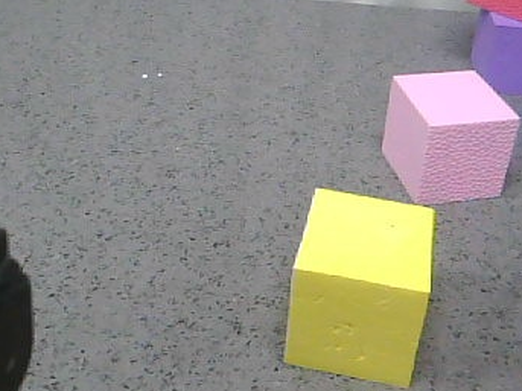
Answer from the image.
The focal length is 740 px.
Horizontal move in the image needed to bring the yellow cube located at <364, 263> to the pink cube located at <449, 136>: right.
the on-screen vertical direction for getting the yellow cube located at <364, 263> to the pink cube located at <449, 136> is up
